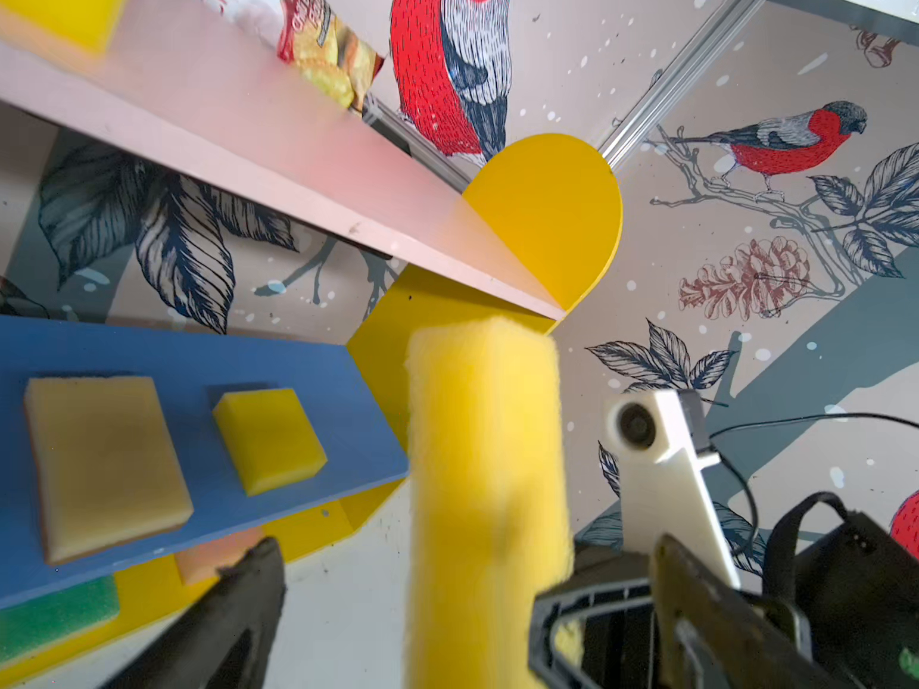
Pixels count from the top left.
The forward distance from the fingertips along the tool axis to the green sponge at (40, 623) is 0.111 m.
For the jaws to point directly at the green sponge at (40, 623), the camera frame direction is down.
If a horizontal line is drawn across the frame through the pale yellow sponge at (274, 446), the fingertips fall below it.
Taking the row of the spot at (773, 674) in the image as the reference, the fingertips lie above it.
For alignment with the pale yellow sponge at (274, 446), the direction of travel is left.
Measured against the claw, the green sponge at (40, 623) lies left.
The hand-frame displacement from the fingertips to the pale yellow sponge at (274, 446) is 0.165 m left, 0.163 m down and 0.213 m forward.
